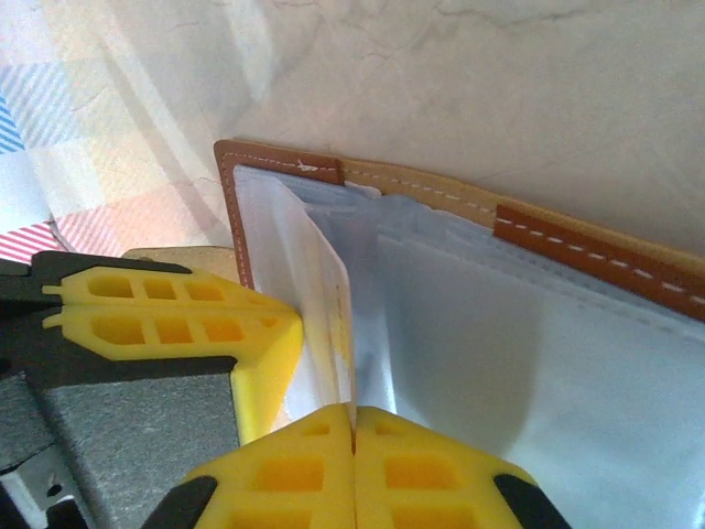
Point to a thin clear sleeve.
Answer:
(325, 298)

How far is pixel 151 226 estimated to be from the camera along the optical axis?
0.230 meters

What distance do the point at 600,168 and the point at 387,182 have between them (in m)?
0.042

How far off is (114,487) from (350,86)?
0.323 ft

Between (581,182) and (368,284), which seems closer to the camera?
(581,182)

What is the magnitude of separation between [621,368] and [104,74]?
0.226 m

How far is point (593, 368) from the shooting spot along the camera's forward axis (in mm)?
71

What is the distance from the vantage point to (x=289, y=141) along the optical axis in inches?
4.54

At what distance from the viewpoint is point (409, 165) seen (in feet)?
0.291

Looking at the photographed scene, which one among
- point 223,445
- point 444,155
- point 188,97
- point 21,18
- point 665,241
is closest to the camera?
point 665,241

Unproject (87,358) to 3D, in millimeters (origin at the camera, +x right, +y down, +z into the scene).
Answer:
(-50, 18, 82)

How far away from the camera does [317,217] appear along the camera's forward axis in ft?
0.353

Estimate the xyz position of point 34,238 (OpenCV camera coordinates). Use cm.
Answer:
(-37.6, -3.3, 51.6)

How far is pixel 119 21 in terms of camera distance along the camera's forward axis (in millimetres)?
163

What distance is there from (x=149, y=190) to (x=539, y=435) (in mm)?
198

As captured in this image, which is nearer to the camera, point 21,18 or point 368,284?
point 368,284

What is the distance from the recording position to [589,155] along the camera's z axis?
0.208 feet

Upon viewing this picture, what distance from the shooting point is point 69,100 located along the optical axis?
25.2cm
